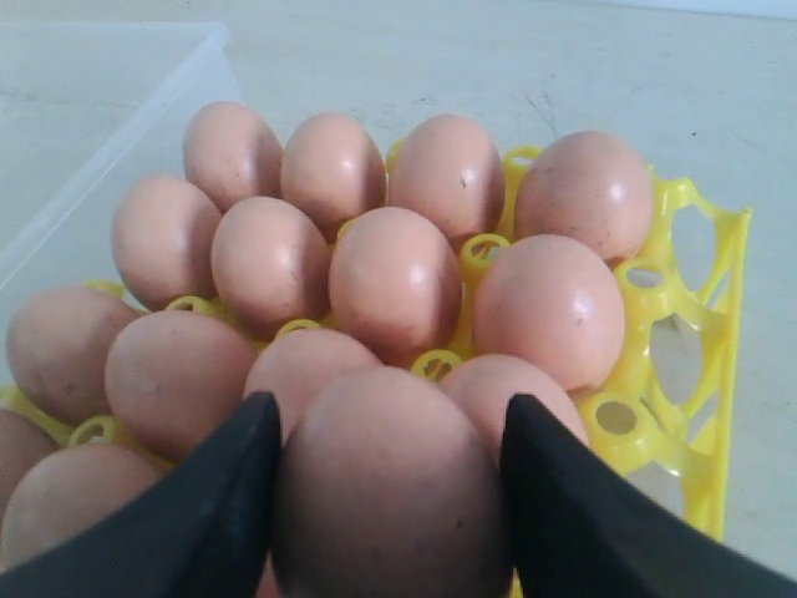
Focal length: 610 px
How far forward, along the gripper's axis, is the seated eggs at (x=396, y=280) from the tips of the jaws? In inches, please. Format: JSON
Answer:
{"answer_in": 2.3}
